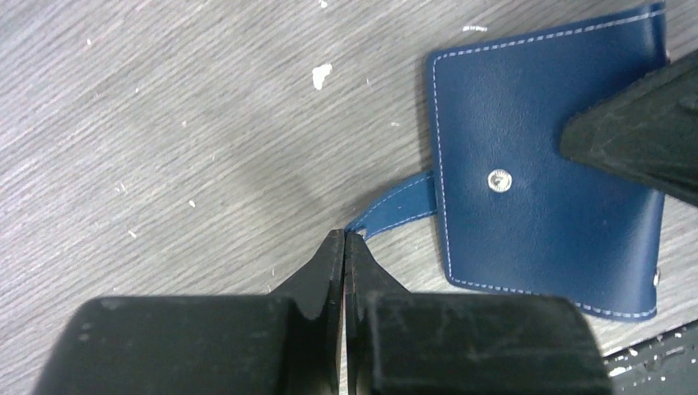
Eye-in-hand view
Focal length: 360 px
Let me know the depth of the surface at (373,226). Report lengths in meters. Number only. 0.16
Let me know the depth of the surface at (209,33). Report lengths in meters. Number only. 0.14
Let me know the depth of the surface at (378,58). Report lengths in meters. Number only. 0.15
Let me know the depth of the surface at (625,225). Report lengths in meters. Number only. 0.13
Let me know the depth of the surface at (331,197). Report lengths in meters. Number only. 0.16
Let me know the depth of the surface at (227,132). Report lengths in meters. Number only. 0.16
